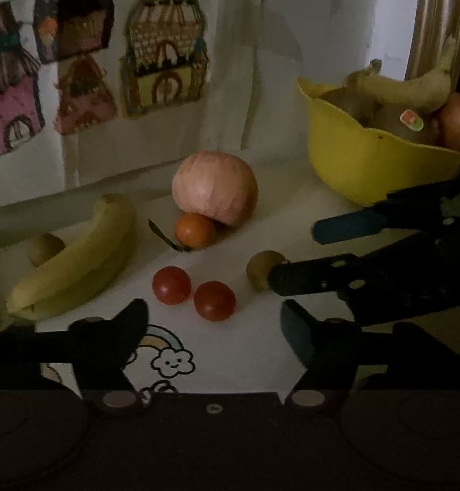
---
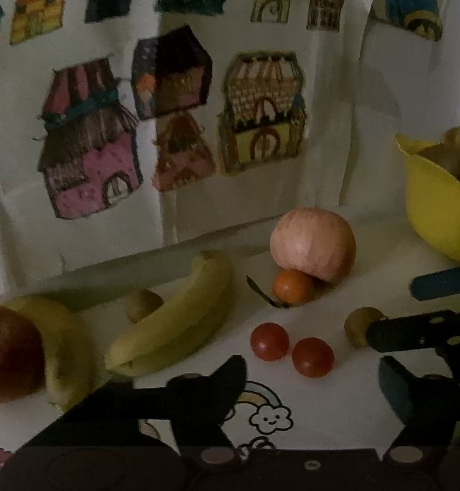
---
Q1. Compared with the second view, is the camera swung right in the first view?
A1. Yes.

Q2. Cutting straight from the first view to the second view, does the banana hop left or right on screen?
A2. Right.

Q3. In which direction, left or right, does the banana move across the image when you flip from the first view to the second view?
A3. Right.

